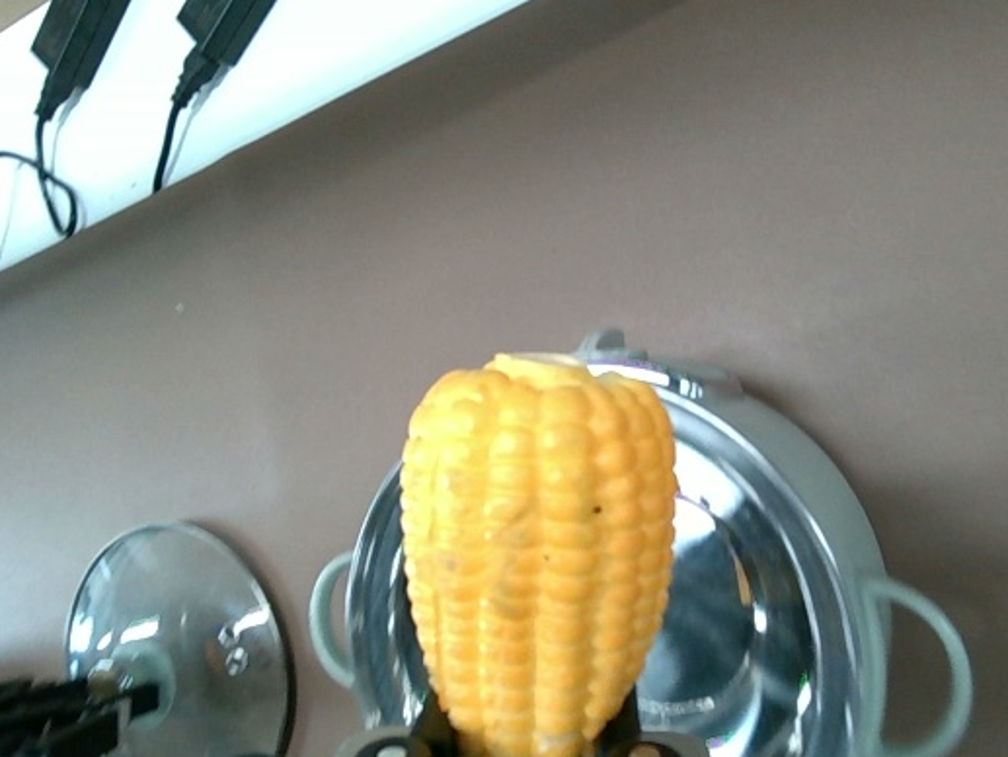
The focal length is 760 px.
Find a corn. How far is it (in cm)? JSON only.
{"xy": [537, 477], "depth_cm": 11.9}
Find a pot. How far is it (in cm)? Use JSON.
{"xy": [806, 558], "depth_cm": 29.1}
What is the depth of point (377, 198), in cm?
53.5
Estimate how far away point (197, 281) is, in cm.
61.1
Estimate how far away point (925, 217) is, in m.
0.389
